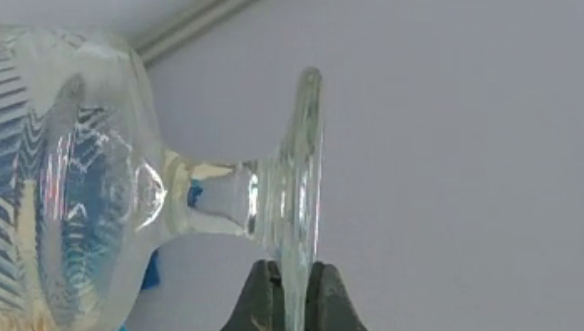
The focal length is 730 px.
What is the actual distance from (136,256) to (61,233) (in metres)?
0.019

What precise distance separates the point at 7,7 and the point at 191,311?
1.386 ft

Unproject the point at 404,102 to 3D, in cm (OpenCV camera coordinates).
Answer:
(12.3, -6.9, 79.8)

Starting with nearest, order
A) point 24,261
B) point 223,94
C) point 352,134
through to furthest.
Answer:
point 24,261 → point 352,134 → point 223,94

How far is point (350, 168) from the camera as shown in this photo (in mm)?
823

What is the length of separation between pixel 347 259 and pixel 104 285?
2.315ft

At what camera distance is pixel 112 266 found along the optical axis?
0.133m

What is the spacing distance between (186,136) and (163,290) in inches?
7.87

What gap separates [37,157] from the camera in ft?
0.394

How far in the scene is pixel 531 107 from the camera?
741mm

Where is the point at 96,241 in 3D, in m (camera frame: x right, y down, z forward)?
(-0.035, 0.014, 0.128)

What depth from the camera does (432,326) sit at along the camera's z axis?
784 millimetres

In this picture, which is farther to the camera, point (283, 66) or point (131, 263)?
point (283, 66)

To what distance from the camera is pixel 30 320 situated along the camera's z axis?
0.127 m

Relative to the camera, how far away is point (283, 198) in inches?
5.35

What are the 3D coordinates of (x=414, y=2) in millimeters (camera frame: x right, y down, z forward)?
(133, -178, 793)

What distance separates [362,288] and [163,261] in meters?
0.269

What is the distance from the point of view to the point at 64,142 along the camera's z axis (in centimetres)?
12.4

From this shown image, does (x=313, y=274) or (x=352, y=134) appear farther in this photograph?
(x=352, y=134)

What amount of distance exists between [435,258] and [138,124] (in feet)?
2.233

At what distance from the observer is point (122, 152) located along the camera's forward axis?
13.2 cm

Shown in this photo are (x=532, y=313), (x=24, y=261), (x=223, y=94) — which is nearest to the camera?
(x=24, y=261)

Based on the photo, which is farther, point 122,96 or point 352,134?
point 352,134
